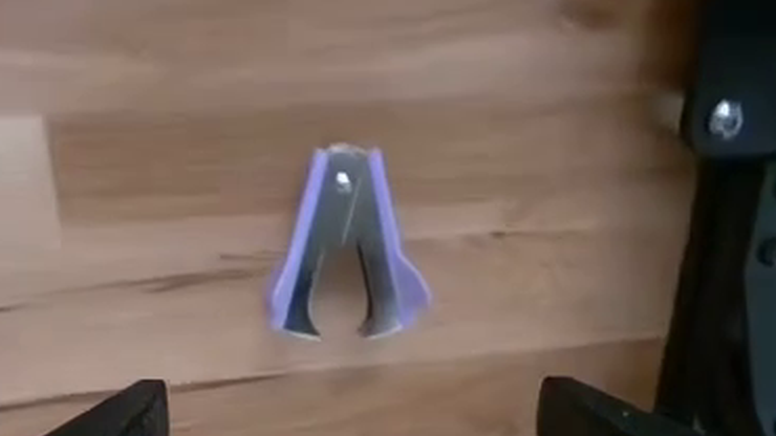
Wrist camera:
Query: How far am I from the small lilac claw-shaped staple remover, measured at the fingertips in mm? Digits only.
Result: 103
